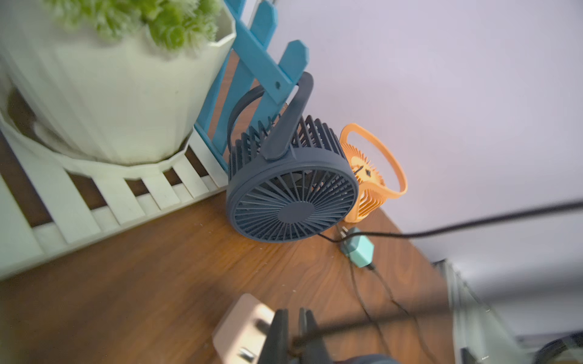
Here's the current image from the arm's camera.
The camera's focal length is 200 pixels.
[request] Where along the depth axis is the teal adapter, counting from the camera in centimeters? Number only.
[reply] 28.4
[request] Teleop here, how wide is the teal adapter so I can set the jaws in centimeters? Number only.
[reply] 4.4
